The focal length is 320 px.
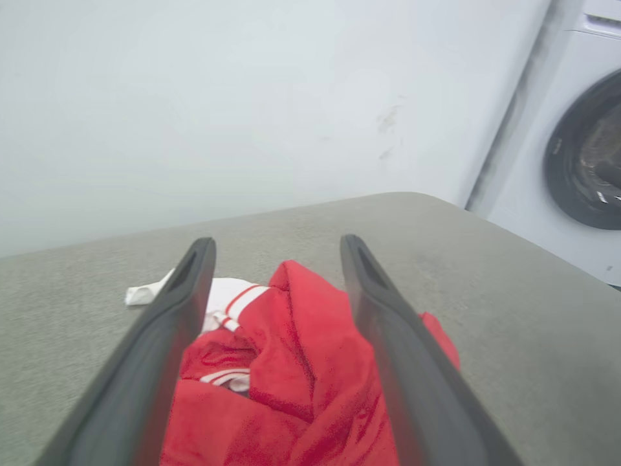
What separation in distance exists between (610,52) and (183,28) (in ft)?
3.442

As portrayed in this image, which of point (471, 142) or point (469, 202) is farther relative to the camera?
point (469, 202)

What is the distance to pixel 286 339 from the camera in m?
0.212

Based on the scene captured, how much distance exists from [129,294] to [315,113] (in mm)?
519

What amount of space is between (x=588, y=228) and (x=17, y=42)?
152.8 centimetres

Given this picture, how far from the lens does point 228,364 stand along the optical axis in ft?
0.730

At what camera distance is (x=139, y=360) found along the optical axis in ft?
0.204

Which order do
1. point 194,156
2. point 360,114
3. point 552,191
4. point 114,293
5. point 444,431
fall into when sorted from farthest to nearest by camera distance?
point 552,191 → point 360,114 → point 194,156 → point 114,293 → point 444,431

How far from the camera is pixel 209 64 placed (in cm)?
50.0

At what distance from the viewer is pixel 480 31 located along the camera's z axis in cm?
81.8

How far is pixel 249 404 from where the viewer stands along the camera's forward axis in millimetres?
181

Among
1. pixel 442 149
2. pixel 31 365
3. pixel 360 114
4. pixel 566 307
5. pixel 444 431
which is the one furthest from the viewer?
pixel 442 149

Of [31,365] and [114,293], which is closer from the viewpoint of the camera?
[31,365]

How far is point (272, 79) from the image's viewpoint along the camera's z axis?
57.2cm

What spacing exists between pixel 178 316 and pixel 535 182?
1.306 meters

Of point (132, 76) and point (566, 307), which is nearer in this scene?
point (566, 307)

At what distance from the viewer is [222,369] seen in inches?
8.49

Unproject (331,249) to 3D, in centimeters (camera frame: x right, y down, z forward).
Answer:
(2.6, 2.1, 41.0)

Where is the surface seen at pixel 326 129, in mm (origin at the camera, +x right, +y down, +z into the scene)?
(35, -228, 695)

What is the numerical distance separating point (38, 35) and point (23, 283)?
0.325 meters

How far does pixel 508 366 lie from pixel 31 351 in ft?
1.304

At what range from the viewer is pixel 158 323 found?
0.070 meters

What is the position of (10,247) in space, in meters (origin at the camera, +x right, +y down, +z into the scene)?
(-0.473, 0.024, 0.459)
